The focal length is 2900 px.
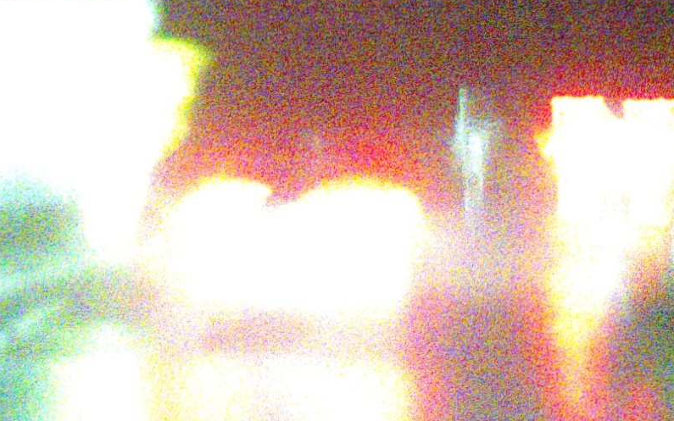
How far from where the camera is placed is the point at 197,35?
4208 cm

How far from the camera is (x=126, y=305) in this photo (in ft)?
138

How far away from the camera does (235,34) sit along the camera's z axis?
42.1 meters

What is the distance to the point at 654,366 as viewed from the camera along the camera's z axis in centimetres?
1972

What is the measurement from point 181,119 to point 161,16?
150cm

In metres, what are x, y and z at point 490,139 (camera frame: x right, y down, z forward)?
(3.16, -1.47, 60.34)

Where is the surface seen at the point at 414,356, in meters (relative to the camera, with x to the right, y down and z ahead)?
(0.55, 1.04, 20.98)

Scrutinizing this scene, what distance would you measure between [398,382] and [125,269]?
2131 centimetres

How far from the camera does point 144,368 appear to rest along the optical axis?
42257 millimetres

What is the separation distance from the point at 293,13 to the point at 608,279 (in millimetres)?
8754

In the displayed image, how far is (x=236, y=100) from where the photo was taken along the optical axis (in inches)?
1659

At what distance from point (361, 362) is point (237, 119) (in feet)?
69.6

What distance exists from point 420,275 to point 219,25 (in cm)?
2130

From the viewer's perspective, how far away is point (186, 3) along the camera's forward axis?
138 feet

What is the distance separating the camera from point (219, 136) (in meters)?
42.1

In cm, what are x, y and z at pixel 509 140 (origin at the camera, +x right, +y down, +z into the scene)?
(355, -144, 6032)

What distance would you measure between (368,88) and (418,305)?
21.1 m

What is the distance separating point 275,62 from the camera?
1664 inches
